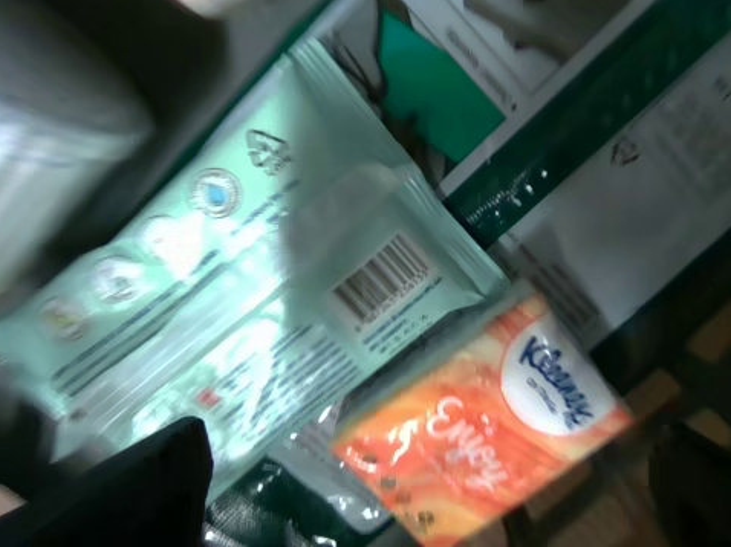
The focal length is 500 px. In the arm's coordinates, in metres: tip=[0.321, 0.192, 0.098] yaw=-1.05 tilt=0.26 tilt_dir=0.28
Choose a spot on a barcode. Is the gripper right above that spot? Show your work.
Barcode: at (392, 272)
Where the gripper would land: (415, 363)
Error right in the image ≈ -0.006 m
Error up in the image ≈ 0.025 m
Image right, in the arm's axes = (cos(yaw), sin(yaw)) = (cos(-1.05), sin(-1.05)) = (0.498, -0.867)
Image up, in the arm's axes = (-sin(yaw), cos(yaw)) = (0.867, 0.498)
Move = error right × image right + error up × image up = -0.006 × (0.498, -0.867) + 0.025 × (0.867, 0.498) = (0.019, 0.018) m
Target = tip + move = (0.321, 0.192) + (0.019, 0.018) = (0.340, 0.210) m
Length of the move = √(0.019² + 0.018²) = 0.026 m
Lined up (within 0.02 m)? 0.026 ≥ 0.02, so no
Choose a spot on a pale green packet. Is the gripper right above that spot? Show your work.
Pale green packet: at (297, 239)
Where the gripper would land: (415, 363)
Error right in the image ≈ -0.031 m
Error up in the image ≈ 0.034 m
Image right, in the arm's axes = (cos(yaw), sin(yaw)) = (cos(-1.05), sin(-1.05)) = (0.498, -0.867)
Image up, in the arm's axes = (-sin(yaw), cos(yaw)) = (0.867, 0.498)
Move = error right × image right + error up × image up = -0.031 × (0.498, -0.867) + 0.034 × (0.867, 0.498) = (0.014, 0.044) m
Target = tip + move = (0.321, 0.192) + (0.014, 0.044) = (0.335, 0.236) m
Length of the move = √(0.014² + 0.044²) = 0.046 m
Lined up (within 0.02 m)? 0.046 ≥ 0.02, so no
